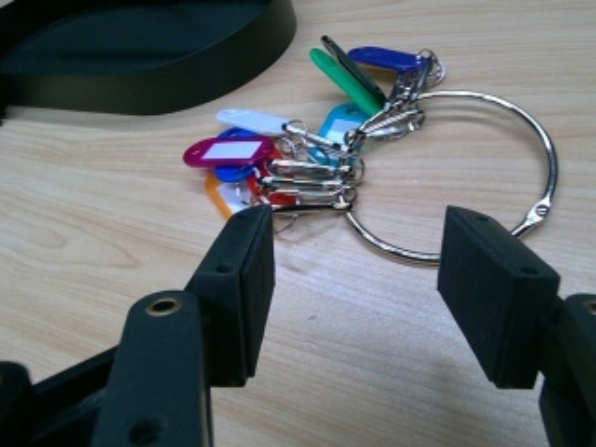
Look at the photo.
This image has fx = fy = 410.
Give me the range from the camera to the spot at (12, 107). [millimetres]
313 millimetres
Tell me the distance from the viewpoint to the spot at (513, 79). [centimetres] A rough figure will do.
19 centimetres
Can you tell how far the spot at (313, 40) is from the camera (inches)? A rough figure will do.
10 inches
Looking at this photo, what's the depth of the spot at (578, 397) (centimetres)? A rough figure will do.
6 centimetres
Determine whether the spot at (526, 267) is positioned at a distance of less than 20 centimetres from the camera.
yes
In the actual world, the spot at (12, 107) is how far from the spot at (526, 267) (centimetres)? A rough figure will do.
36 centimetres
